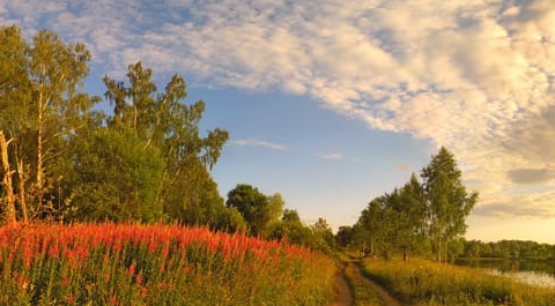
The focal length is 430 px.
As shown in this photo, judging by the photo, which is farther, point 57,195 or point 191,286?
point 57,195

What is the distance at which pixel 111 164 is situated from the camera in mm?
28497

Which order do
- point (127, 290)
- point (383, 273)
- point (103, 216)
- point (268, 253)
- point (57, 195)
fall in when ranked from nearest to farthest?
point (127, 290), point (268, 253), point (383, 273), point (103, 216), point (57, 195)

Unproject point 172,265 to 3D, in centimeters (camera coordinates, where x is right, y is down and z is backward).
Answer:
(-196, 211, -802)

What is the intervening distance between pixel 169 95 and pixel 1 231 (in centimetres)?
2987

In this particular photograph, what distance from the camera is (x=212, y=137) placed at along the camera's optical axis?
38457 mm

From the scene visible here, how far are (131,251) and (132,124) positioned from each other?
28.8 m

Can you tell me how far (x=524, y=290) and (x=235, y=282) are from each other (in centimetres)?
983

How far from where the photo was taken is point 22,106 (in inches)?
1054

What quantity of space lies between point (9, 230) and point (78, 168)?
23.2 m

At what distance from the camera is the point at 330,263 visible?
1921 cm

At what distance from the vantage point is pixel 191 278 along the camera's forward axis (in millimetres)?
7843

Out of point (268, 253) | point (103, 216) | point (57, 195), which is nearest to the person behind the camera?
point (268, 253)

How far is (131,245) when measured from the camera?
27.5ft

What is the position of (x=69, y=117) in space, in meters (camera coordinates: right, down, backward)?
(-14.07, -2.43, -29.22)

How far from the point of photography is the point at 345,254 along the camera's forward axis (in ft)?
159

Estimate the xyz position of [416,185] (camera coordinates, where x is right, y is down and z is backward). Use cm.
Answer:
(1550, 361, -4697)

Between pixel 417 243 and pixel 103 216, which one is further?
pixel 417 243

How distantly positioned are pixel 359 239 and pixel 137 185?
2857 centimetres

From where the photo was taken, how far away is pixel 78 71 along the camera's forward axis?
96.6 feet

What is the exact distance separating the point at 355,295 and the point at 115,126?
2506 cm

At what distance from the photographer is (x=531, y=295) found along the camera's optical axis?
40.6 ft

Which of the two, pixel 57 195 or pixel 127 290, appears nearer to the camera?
pixel 127 290
